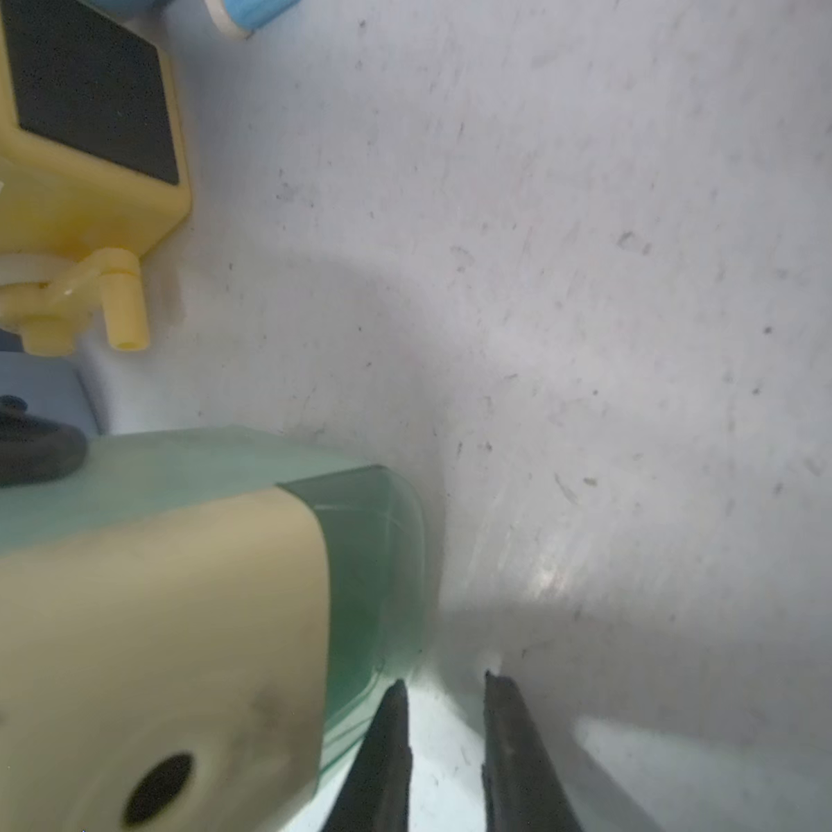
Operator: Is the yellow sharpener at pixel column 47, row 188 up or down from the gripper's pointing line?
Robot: Up
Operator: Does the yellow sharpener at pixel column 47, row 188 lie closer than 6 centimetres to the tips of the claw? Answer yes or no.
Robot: No
